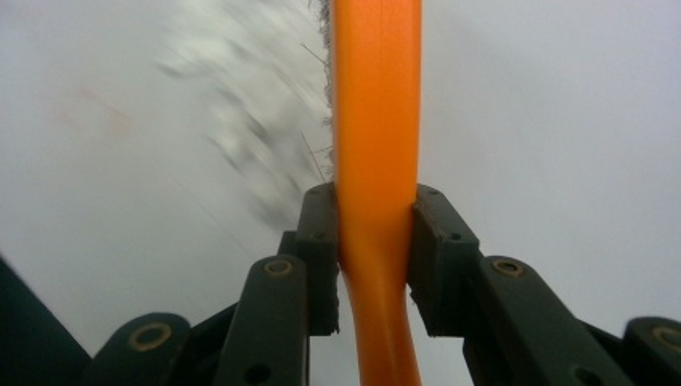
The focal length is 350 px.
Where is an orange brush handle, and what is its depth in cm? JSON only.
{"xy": [375, 24], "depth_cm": 8.2}
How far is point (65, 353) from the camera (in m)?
0.208
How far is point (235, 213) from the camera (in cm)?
22.1
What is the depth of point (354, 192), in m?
0.091
